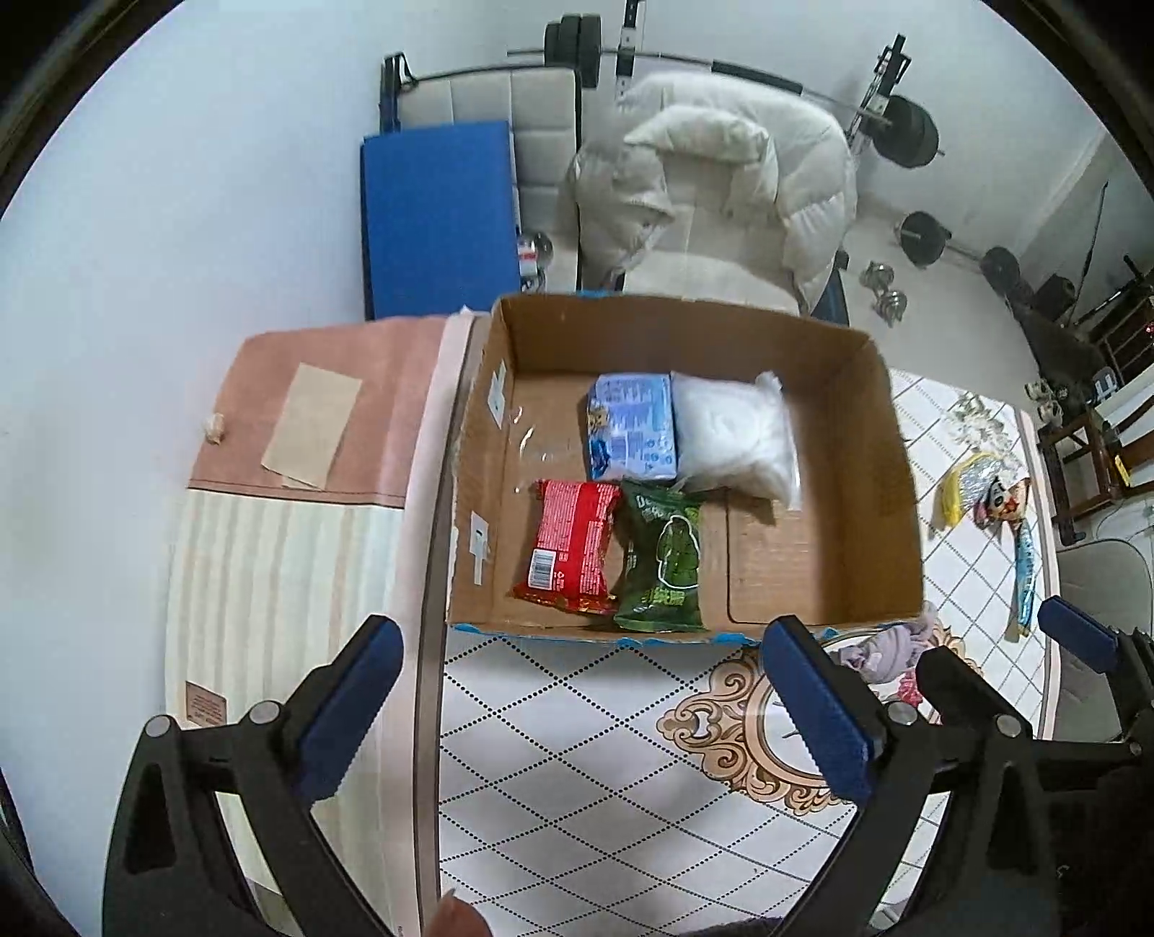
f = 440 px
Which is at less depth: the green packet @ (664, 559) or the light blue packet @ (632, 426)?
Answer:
the green packet
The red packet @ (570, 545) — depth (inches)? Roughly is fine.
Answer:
about 13 inches
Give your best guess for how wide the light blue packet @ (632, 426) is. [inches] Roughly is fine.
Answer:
about 3 inches
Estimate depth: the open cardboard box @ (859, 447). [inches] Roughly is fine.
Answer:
about 14 inches
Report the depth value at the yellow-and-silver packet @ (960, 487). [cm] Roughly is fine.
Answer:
about 37 centimetres
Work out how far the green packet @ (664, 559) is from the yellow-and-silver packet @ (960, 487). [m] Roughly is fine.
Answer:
about 0.38 metres
